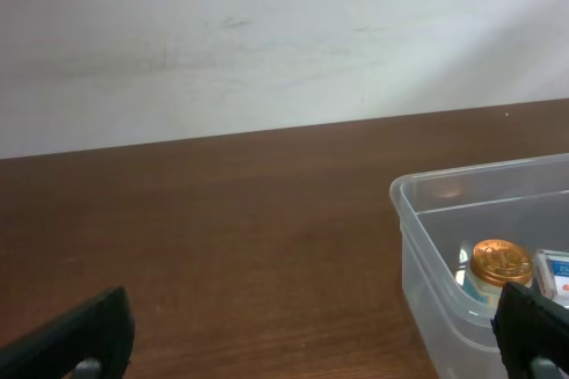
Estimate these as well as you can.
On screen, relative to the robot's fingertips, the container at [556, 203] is higher.
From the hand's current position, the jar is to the right.
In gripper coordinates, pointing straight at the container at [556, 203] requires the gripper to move down.
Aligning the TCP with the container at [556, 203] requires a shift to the right.
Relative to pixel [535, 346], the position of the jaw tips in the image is higher.
